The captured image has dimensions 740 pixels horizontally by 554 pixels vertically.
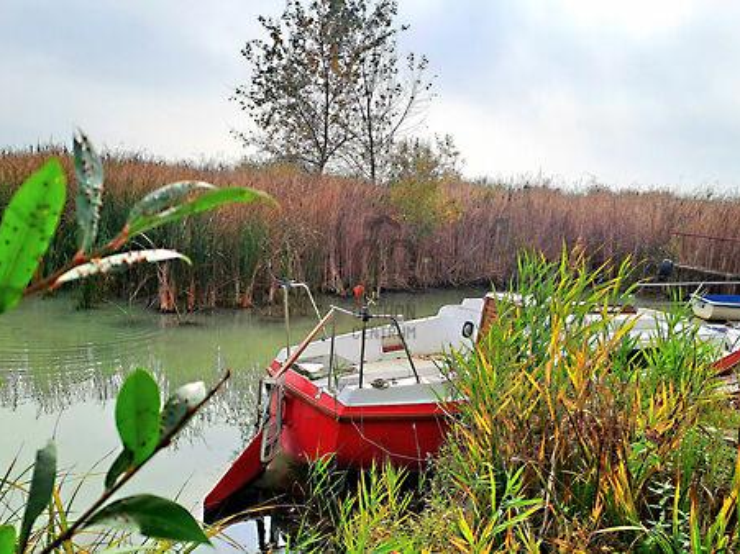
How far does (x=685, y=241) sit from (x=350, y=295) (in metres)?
6.56

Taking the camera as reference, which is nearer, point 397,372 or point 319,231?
point 397,372

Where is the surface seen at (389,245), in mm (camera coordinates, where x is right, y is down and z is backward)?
(306, -497, -12309)

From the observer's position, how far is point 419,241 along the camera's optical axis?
42.1 feet

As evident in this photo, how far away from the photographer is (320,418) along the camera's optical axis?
16.4ft

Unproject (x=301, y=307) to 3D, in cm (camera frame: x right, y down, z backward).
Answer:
(-91, 40, -1053)

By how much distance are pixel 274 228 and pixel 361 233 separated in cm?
153

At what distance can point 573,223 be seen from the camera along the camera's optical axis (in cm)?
1455

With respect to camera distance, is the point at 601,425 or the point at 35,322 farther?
the point at 35,322

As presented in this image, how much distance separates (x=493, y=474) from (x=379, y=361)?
3849mm

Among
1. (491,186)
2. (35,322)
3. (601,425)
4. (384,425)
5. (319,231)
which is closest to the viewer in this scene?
(601,425)

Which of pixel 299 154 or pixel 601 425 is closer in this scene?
pixel 601 425

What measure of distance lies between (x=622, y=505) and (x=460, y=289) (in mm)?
10849

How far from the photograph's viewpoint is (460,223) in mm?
13342

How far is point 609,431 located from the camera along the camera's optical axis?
97.5 inches

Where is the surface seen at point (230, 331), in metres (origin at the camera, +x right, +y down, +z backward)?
(-1.58, 0.62, -9.03)

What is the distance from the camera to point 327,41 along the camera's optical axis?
18661 millimetres

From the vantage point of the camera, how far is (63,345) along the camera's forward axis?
306 inches

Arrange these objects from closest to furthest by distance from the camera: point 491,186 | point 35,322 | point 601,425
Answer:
point 601,425
point 35,322
point 491,186

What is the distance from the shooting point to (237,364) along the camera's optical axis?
7.64 meters

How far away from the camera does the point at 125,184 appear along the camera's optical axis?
11069mm

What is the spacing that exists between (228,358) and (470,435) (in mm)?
5117

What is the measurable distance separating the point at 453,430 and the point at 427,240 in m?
9.14
